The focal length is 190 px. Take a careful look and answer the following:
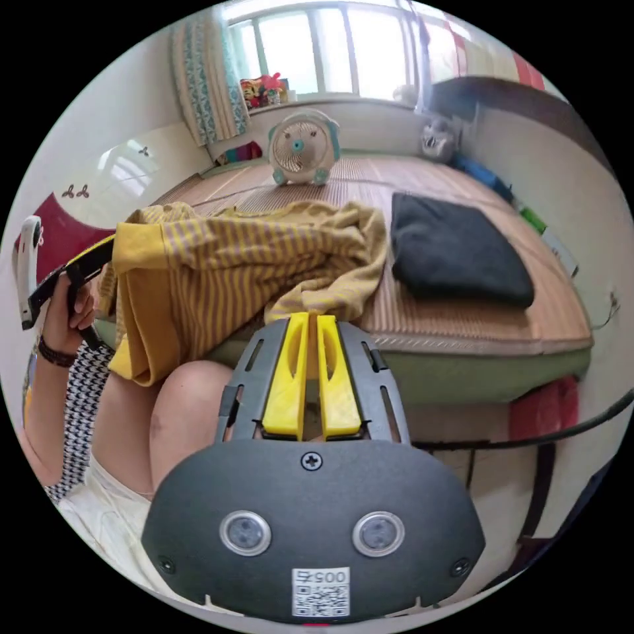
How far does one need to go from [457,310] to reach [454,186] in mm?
919

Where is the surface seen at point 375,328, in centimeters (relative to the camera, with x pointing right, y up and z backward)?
(9.6, -1.2, -30.6)

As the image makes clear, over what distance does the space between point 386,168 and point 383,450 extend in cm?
126.1

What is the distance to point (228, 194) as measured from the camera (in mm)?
763

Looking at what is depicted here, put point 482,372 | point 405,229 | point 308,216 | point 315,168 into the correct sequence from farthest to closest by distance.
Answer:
point 315,168
point 308,216
point 405,229
point 482,372

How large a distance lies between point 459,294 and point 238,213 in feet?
2.349

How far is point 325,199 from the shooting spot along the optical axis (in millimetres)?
581

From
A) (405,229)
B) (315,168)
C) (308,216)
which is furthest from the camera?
(315,168)

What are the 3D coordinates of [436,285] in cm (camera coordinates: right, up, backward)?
(20.8, 6.3, -28.6)

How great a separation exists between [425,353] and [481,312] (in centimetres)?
17.6

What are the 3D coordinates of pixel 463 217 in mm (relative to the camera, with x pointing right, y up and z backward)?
(414, 297, -384)

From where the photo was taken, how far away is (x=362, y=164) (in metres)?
0.889

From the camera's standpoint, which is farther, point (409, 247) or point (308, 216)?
point (308, 216)

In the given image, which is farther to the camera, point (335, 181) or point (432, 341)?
point (335, 181)

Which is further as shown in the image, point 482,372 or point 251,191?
point 251,191

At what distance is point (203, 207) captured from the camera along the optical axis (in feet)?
2.372

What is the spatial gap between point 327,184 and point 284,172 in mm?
201

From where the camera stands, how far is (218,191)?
0.844 metres

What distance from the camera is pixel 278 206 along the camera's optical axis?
1.911 feet

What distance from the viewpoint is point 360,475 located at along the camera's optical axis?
0.041 meters

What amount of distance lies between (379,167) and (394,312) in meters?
1.048

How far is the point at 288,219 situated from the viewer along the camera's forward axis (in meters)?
0.511

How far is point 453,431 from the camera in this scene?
2.032 feet
